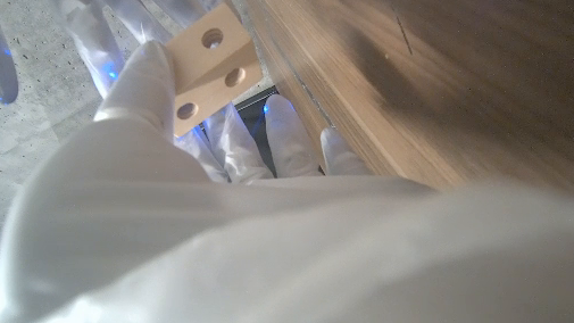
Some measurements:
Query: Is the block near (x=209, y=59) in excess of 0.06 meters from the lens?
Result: Yes.
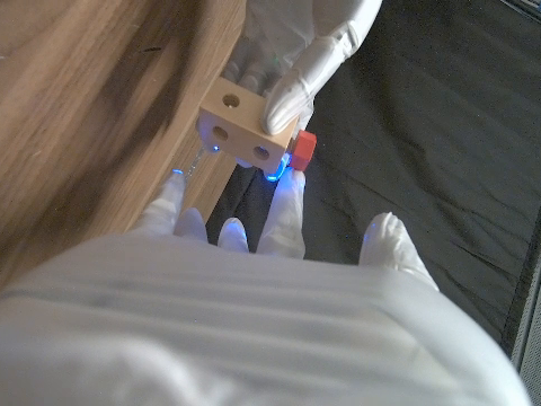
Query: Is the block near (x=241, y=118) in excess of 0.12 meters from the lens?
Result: Yes.
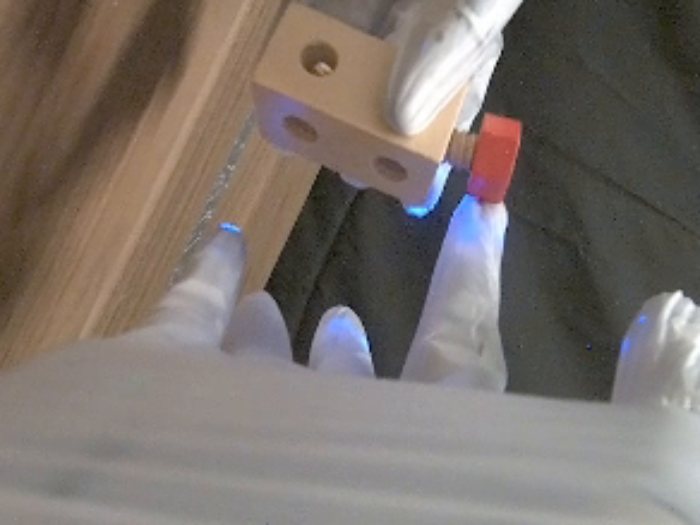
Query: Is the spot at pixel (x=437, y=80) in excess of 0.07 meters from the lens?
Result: Yes.
